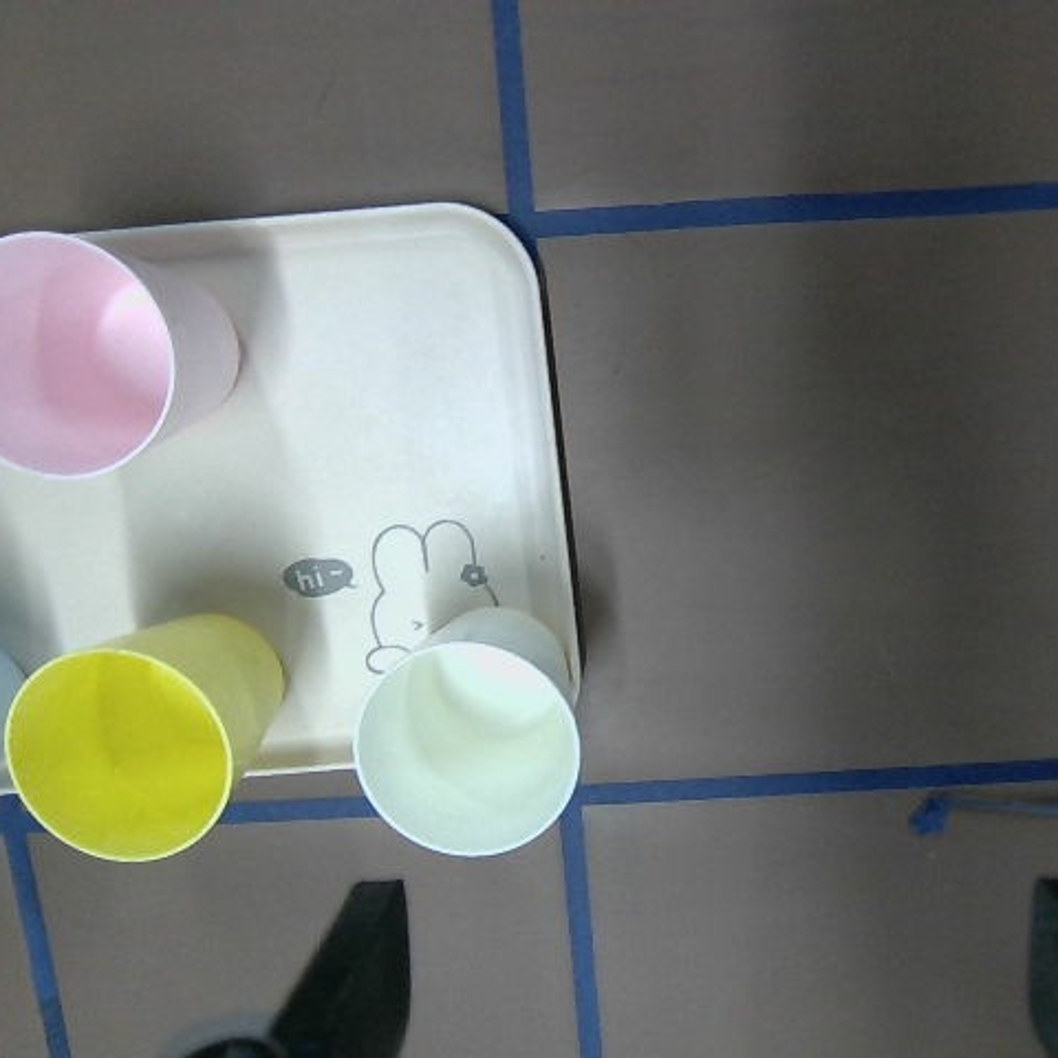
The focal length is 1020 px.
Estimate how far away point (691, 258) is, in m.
0.395
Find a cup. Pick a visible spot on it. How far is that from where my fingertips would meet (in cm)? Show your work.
Where the fingertips would meet: pixel (728, 899), depth: about 16.0 cm
Cup: pixel (137, 732), depth: about 39.6 cm
Ahead = object depth - fingertip depth = 39.6 - 16.0 = 23.6 cm
Right of the fingertips: about -21.1 cm
Down from the fingertips: about 2.0 cm
Straight-line distance = sqrt(ahead^2 + right^2 + down^2) = sqrt(23.6^2 + (-21.1)^2 + 2.0^2) = 31.7 cm
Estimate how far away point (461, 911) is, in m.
0.454
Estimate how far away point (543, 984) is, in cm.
46.2
